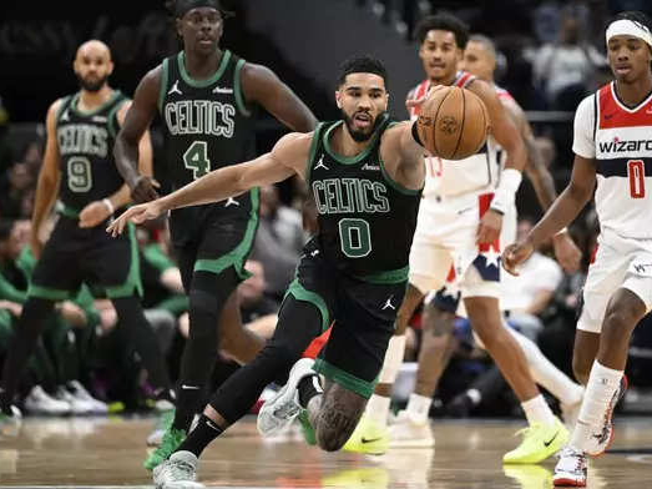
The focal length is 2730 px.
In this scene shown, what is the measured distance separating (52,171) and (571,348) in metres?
6.43

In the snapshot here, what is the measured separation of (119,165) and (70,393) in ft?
31.4

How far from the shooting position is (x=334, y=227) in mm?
11433

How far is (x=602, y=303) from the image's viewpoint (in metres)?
12.6

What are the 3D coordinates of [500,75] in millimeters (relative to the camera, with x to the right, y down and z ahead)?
(1833, -1775, 28625)

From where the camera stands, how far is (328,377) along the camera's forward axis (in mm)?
11772

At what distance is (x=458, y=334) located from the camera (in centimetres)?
2277

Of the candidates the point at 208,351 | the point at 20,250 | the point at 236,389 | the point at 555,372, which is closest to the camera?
the point at 236,389

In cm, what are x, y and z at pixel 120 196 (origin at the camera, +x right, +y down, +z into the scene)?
(-122, -29, 1619)

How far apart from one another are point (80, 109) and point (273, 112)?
319 cm

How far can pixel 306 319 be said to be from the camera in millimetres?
11101

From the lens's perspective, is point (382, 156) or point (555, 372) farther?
point (555, 372)

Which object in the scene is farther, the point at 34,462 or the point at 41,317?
the point at 41,317

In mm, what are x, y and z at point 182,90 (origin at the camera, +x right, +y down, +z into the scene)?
(-730, -784, 13885)

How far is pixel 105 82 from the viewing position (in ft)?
55.8

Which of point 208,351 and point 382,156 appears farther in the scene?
point 208,351

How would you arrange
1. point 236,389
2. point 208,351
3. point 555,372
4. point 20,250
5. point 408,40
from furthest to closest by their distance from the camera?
point 408,40
point 20,250
point 555,372
point 208,351
point 236,389

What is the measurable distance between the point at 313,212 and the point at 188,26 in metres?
1.69

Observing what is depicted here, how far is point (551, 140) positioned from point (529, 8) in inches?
249

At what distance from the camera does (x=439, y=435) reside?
18.2m

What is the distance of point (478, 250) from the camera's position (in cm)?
1536

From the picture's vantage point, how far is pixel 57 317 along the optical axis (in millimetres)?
23052

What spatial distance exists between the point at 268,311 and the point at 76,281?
639 cm
